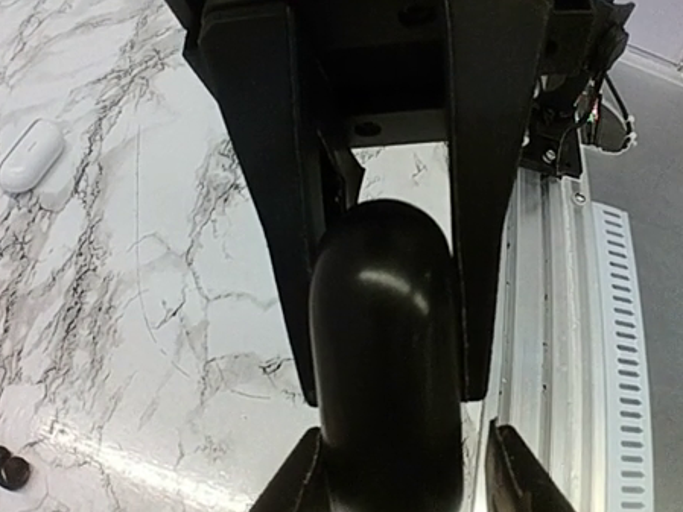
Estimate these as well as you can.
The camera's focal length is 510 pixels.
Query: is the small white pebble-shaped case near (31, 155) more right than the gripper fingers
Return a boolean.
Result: False
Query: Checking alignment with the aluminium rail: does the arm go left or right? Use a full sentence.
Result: The lateral correction needed for the aluminium rail is to the right.
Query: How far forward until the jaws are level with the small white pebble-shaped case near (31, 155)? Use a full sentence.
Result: The forward offset of the small white pebble-shaped case near (31, 155) from the gripper's fingertips along the tool axis is 0.221m.
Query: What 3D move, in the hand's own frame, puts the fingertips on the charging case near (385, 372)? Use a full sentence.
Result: To bring the fingertips to the charging case near (385, 372), the gripper must move 0.004m to the left, 0.030m up and 0.007m back.
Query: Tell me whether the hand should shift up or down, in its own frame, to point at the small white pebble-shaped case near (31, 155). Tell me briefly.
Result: Move down.
